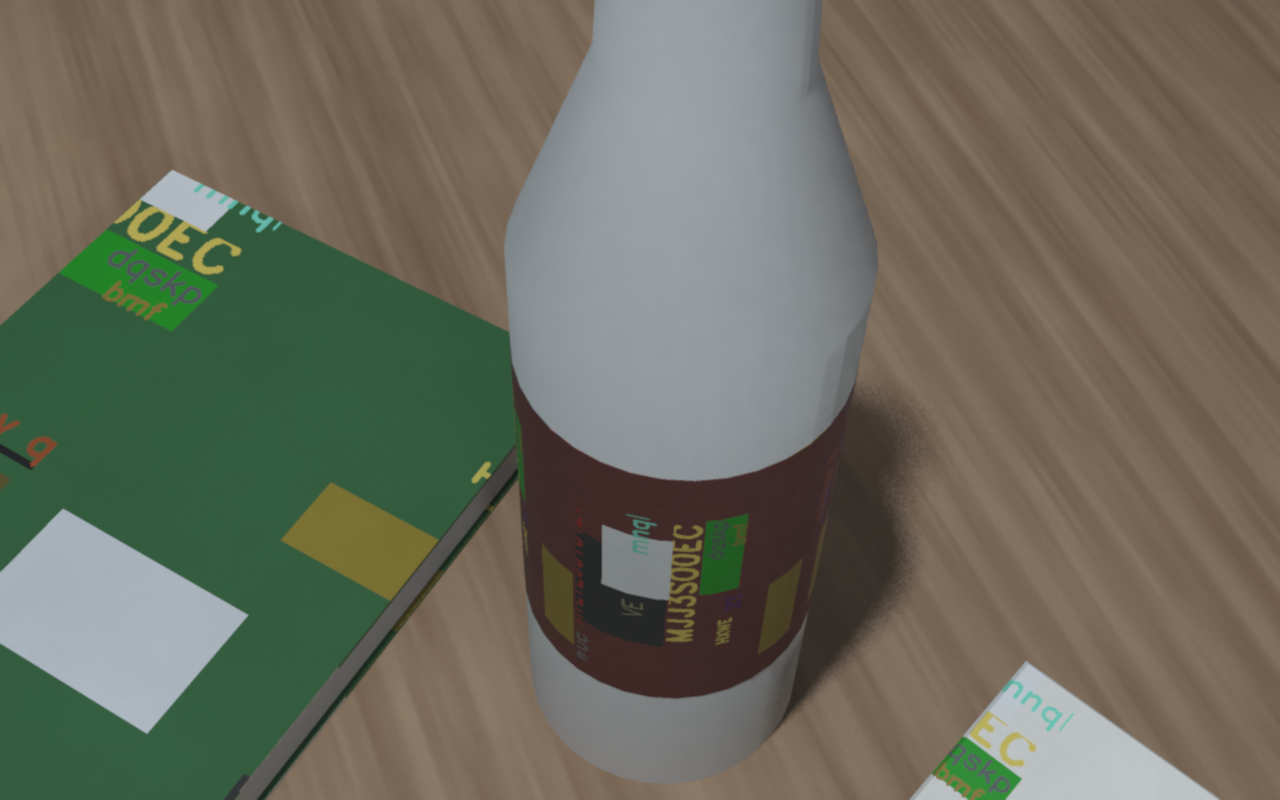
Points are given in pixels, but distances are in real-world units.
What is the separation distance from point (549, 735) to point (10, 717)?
0.114 metres

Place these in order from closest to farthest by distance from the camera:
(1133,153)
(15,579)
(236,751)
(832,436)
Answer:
1. (832,436)
2. (236,751)
3. (15,579)
4. (1133,153)

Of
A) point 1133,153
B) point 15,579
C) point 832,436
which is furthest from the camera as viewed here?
point 1133,153

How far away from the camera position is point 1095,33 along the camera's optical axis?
1.668 feet

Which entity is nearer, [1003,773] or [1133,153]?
[1003,773]

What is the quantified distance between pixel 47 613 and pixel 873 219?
0.787 feet

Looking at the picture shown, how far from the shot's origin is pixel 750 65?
21.3 centimetres

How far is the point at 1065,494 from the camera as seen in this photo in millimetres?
402

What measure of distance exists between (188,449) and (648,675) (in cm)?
13.6

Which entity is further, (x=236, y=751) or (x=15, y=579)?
(x=15, y=579)

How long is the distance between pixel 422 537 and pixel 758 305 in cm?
15.8

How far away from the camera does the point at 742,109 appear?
0.717 ft

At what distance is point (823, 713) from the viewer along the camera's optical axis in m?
0.364

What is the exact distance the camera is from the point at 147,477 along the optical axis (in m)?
0.381

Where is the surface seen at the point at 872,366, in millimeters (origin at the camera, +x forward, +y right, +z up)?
(425, 61, 9)

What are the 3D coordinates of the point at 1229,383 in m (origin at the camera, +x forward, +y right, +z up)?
(0.424, 0.153, 0.004)

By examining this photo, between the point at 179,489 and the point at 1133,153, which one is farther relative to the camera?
the point at 1133,153

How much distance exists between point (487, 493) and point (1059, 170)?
0.198 m

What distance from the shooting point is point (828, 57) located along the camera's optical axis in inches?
19.64

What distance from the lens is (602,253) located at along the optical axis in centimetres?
23.6

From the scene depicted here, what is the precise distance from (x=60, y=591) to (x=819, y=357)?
199mm

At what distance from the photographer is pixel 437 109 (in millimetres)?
481

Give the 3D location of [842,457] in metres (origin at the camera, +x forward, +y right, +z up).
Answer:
(0.407, 0.051, -0.014)
